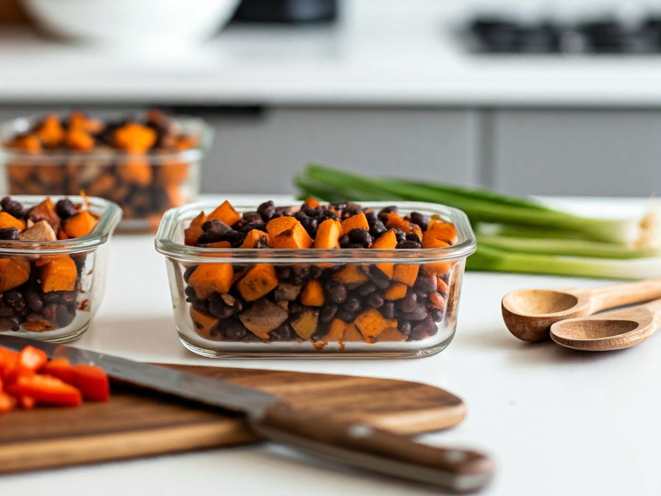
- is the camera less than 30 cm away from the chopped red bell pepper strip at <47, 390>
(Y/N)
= N
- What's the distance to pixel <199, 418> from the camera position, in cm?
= 60.7
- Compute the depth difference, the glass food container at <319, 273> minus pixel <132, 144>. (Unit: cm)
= -32.3
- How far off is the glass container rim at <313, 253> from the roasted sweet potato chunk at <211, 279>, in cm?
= 5.6
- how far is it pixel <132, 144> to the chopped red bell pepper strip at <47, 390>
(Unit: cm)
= 40.0
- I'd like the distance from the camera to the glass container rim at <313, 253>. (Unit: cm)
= 66.1
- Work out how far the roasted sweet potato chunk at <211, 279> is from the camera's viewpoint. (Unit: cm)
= 66.5
